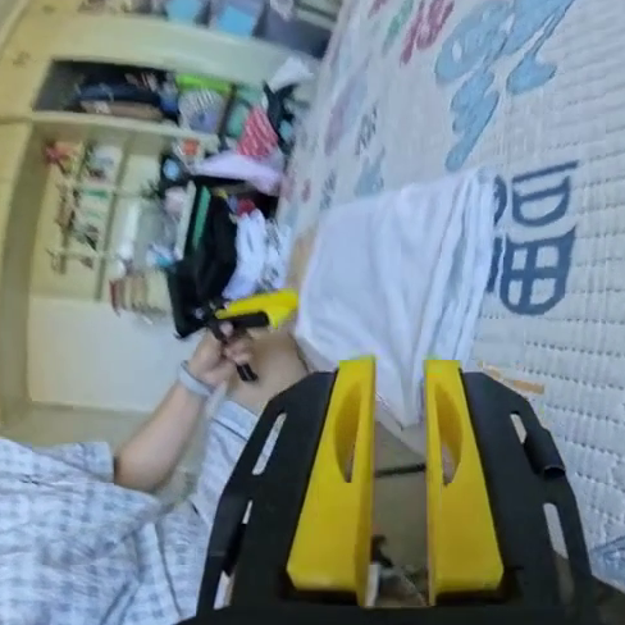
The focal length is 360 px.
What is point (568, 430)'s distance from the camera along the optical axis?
11.2cm

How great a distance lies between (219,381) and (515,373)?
453 mm

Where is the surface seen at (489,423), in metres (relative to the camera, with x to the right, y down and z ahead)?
(0.044, 0.027, 0.079)

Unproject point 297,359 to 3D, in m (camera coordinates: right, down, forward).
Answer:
(-0.026, 0.078, 0.612)

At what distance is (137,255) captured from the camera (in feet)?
8.322

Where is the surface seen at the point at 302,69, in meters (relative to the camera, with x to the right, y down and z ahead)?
(-0.083, -0.913, 1.229)

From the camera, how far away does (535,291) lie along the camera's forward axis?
0.144 meters

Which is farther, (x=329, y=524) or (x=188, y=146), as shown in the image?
(x=188, y=146)

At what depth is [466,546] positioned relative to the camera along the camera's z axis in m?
0.053

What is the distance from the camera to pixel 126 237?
8.520 ft

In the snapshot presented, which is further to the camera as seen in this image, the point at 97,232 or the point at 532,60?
the point at 97,232

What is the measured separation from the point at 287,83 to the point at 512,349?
55.71 inches

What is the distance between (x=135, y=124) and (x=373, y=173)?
2384 millimetres

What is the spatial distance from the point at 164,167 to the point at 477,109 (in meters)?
2.678

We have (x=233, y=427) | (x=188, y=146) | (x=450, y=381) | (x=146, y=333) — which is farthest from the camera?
(x=146, y=333)

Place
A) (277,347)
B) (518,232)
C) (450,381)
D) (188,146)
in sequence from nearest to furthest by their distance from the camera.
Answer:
1. (450,381)
2. (518,232)
3. (277,347)
4. (188,146)

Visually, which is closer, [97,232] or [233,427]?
[233,427]

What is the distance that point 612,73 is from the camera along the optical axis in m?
0.108

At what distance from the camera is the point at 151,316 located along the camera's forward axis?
256.3 centimetres

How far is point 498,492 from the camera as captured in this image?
0.061 m

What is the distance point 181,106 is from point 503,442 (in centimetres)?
270.8

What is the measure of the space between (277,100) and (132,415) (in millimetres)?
2400

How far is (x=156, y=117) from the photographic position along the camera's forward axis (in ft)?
7.038
